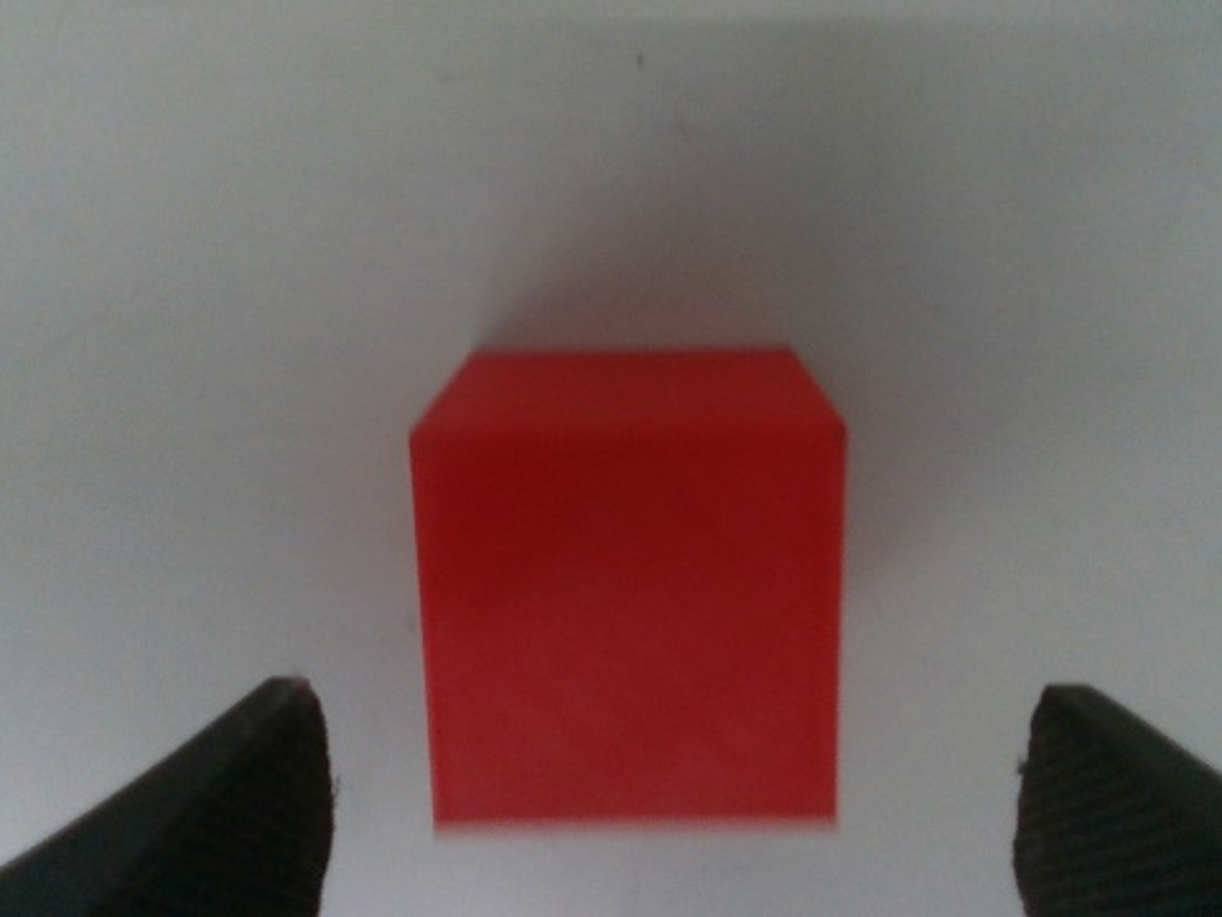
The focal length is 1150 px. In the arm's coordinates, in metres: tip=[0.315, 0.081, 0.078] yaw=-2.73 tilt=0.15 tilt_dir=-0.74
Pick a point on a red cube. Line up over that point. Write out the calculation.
Red cube: pixel (632, 587)
Where the gripper would land: (679, 670)
Offset right in the image: about -0.006 m
Offset up in the image: about 0.010 m
Image right, in the arm's axes = (cos(yaw), sin(yaw)) = (cos(-2.73), sin(-2.73)) = (-0.916, -0.400)
Image up, in the arm's axes = (-sin(yaw), cos(yaw)) = (0.400, -0.916)
Move = offset right * image right + offset up * image up = -0.006 * (-0.916, -0.400) + 0.010 * (0.400, -0.916) = (0.009, -0.007) m
New position = tip + move = (0.315, 0.081) + (0.009, -0.007) = (0.324, 0.074) m
Distance to move = sqrt(0.009^2 + (-0.007)^2) = 0.011 m
Already lined up (within 0.02 m)? 0.011 < 0.02, so yes
